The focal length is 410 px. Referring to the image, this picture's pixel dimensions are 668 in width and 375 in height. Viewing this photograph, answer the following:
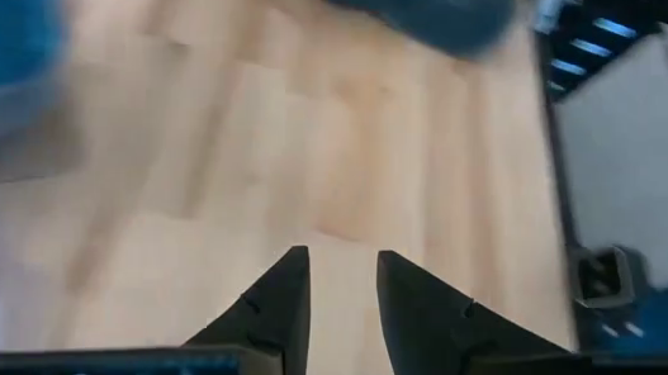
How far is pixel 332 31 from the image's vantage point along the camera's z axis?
0.41 meters

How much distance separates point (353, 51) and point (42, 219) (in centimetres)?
29.8

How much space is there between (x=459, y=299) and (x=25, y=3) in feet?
0.94

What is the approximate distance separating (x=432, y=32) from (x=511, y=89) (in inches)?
4.14

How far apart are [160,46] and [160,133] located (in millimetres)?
85

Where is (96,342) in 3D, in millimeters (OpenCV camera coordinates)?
(-144, 94, 238)

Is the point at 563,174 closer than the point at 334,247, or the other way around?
the point at 334,247

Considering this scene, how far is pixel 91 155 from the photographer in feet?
0.93

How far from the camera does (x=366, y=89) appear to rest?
0.39 m

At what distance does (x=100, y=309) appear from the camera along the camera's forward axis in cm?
24.6

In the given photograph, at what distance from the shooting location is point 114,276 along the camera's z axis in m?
0.26

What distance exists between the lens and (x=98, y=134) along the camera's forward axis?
0.29 m

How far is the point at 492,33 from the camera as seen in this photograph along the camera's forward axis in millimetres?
432

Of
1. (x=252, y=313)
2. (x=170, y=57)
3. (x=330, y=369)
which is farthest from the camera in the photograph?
(x=170, y=57)

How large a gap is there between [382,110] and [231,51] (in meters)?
0.14

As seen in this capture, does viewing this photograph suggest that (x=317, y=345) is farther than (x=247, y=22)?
No

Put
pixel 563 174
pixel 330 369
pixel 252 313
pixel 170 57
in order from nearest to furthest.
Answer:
pixel 252 313
pixel 330 369
pixel 170 57
pixel 563 174

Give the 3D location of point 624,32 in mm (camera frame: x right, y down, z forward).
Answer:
(414, -222, 610)

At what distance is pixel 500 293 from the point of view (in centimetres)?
34.0

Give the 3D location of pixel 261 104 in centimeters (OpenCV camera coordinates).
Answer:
(-6.2, -7.0, 34.6)

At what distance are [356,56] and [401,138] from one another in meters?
0.10

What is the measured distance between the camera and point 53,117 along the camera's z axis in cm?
28.7

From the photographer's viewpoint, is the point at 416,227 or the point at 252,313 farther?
the point at 416,227
